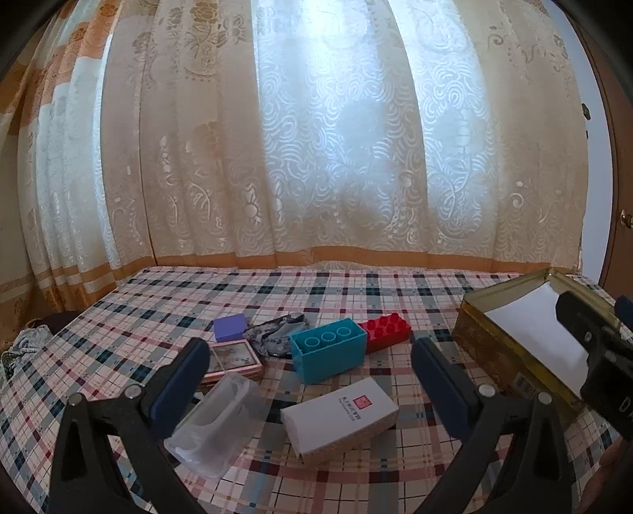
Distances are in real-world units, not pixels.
Please give distance of the spot at pixel (x=403, y=85) from the spot at pixel (x=501, y=333). A rough figure will do. Use a full sentence.
Answer: The real-world distance between the spot at pixel (x=403, y=85) and the spot at pixel (x=501, y=333) is approximately 0.31 m.
What is the distance between the camera and the spot at pixel (x=436, y=194)? A rough figure will do. Use a full sentence.
Answer: Measured from the camera, the spot at pixel (x=436, y=194) is 0.30 m away.
what depth is the spot at pixel (x=329, y=342) at
A rough figure will do. Tell me briefly.
Answer: The depth of the spot at pixel (x=329, y=342) is 0.17 m.
depth of the spot at pixel (x=504, y=287)
A rough figure will do. Use a full sentence.
Answer: In this image, the depth of the spot at pixel (x=504, y=287) is roughly 0.24 m.
Between the spot at pixel (x=501, y=333) and the spot at pixel (x=403, y=85), which is nearer the lens? Use a full sentence.
Answer: Of the spot at pixel (x=403, y=85) and the spot at pixel (x=501, y=333), the shallower in depth is the spot at pixel (x=501, y=333).
